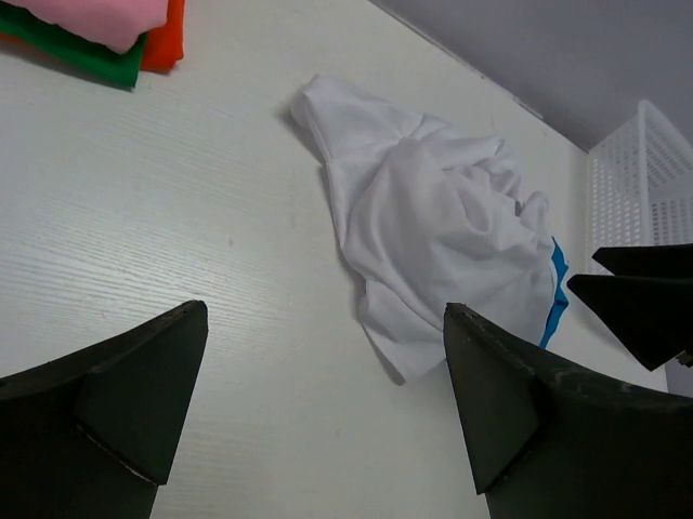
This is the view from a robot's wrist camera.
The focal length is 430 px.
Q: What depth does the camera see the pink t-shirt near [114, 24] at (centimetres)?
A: approx. 29.5 cm
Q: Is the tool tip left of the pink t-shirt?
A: no
